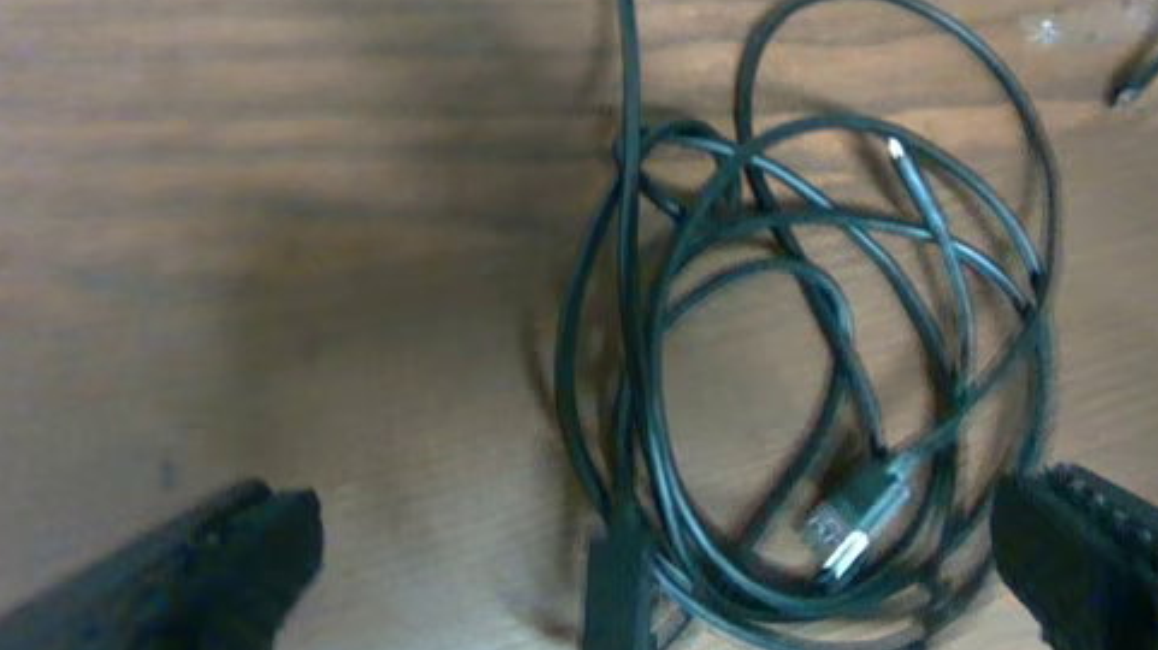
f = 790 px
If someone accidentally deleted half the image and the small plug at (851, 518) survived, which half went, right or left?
Left
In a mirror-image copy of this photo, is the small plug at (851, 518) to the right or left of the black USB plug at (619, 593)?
Left
